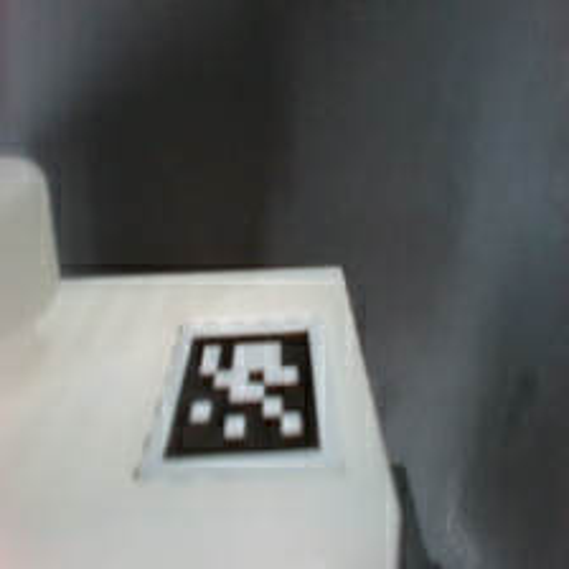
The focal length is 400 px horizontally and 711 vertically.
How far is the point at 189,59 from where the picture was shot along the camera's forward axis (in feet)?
0.33

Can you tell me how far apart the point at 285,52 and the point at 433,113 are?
39 millimetres

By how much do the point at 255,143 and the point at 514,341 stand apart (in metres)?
0.08

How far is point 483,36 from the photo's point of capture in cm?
9.9

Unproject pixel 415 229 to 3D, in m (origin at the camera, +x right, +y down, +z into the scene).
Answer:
(0.035, -0.008, 0.110)

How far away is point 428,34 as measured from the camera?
9.9 centimetres

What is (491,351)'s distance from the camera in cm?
11.7

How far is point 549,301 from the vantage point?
0.11m

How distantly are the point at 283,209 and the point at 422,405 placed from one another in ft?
0.18

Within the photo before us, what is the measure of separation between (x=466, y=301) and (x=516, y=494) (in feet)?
0.14

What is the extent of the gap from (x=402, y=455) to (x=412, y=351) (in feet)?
0.07

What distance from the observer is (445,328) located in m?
0.12

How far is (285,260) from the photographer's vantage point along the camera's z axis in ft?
0.37

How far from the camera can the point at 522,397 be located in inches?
4.71

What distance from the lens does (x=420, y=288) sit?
113 millimetres

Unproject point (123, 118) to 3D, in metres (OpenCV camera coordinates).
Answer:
(-0.043, -0.024, 0.104)

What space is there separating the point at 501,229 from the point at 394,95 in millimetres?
37

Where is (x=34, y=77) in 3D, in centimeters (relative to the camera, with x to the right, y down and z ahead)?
(-6.5, -2.9, 10.2)
